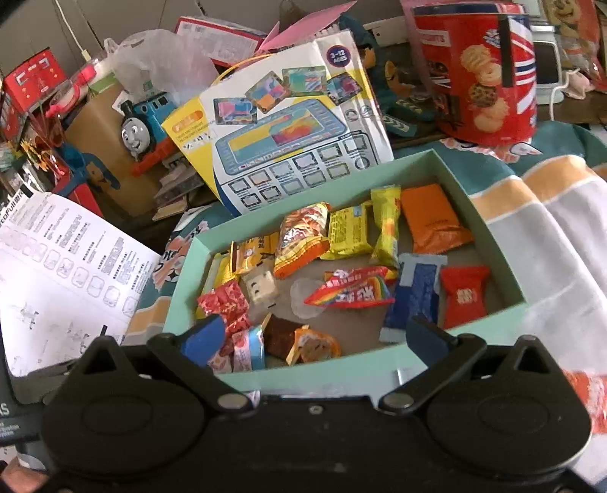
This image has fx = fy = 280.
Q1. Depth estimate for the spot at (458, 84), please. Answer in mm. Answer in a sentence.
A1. Measured from the camera, the spot at (458, 84) is 315 mm away.

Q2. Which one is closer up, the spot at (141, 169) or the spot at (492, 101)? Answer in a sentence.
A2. The nearer to the camera, of the spot at (141, 169) and the spot at (492, 101), is the spot at (492, 101).

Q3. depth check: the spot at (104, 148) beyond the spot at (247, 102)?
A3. Yes

